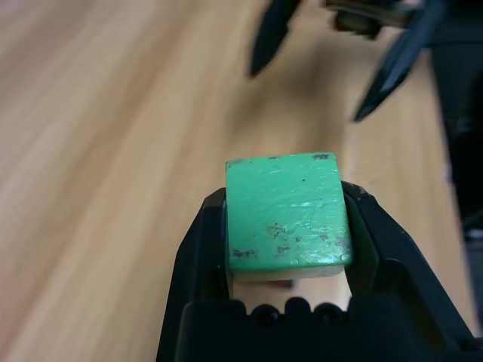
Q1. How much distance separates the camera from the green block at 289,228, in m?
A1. 0.104 meters.

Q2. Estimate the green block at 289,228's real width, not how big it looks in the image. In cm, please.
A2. 4.1 centimeters.

